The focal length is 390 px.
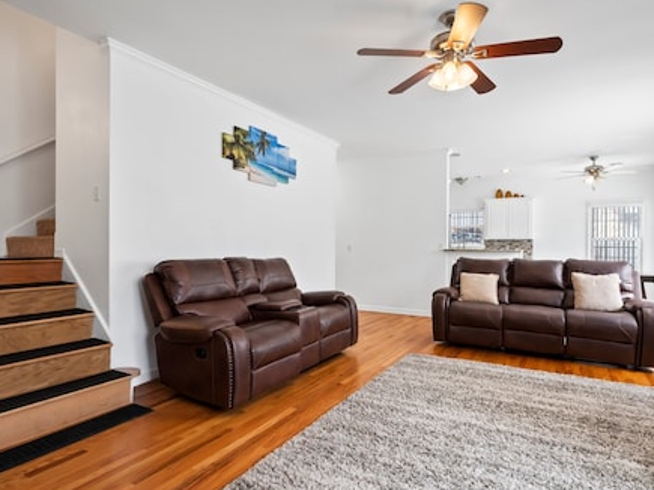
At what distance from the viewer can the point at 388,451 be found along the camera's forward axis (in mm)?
2045

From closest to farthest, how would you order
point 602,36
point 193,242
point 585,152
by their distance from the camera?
point 602,36, point 193,242, point 585,152

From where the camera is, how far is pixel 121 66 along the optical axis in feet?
10.4

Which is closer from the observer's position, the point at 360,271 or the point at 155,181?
the point at 155,181

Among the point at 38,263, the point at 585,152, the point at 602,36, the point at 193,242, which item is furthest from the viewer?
the point at 585,152

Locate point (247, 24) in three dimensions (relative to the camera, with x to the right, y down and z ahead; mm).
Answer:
(-533, -1516, 2764)

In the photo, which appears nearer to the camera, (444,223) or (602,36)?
(602,36)

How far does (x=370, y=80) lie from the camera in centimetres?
357

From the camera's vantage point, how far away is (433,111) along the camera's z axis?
14.3ft

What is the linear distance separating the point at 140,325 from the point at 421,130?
3924 mm

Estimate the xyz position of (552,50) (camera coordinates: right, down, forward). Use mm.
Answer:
(1303, -1117, 2167)

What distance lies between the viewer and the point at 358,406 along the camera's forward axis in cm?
263

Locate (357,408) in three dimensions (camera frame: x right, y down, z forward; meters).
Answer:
(0.21, 1.10, 2.61)

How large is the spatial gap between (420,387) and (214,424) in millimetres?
1504

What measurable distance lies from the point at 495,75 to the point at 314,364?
2997 millimetres

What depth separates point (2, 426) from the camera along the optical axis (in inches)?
86.5

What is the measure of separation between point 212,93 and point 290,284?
206 cm

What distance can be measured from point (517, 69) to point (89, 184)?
11.9 ft

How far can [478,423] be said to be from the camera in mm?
2349

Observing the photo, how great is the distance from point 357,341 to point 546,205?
603cm

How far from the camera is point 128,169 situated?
3200 millimetres

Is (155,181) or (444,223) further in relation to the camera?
(444,223)

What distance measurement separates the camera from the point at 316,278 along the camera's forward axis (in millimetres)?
5520
